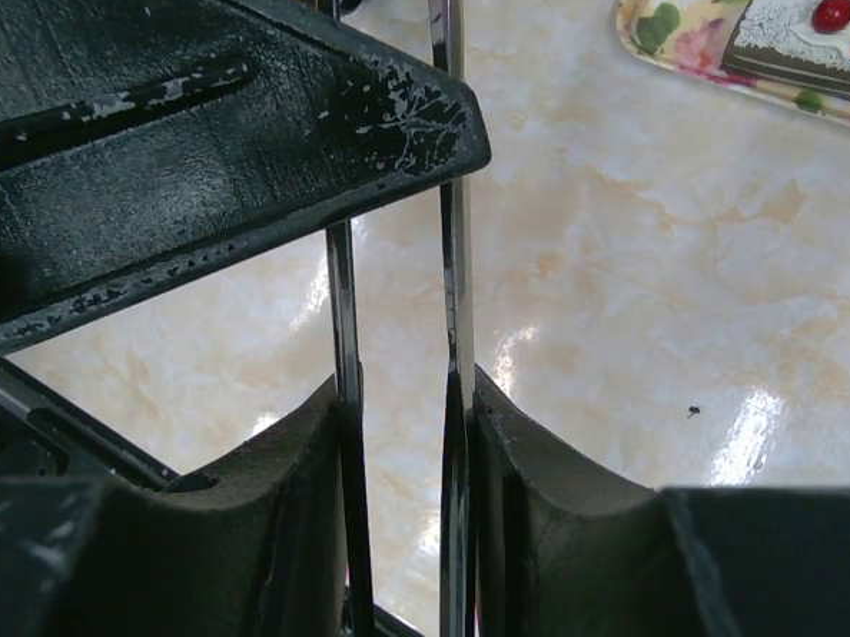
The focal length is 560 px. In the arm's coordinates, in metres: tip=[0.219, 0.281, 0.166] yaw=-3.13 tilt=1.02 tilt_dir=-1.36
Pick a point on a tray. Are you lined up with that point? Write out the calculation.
Tray: at (684, 0)
Going straight down, the gripper lands at: (503, 368)
Offset right in the image ≈ 0.095 m
Offset up in the image ≈ 0.181 m
Image right, in the arm's axes = (cos(yaw), sin(yaw)) = (cos(-3.13), sin(-3.13)) = (-1.000, -0.012)
Image up, in the arm's axes = (-sin(yaw), cos(yaw)) = (0.012, -1.000)
Move = offset right × image right + offset up × image up = 0.095 × (-1.000, -0.012) + 0.181 × (0.012, -1.000) = (-0.093, -0.182) m
New position = tip + move = (0.219, 0.281) + (-0.093, -0.182) = (0.126, 0.099) m
Distance to move = √((-0.093)² + (-0.182)²) = 0.204 m
Lined up (within 0.02 m)? 0.204 ≥ 0.02, so no
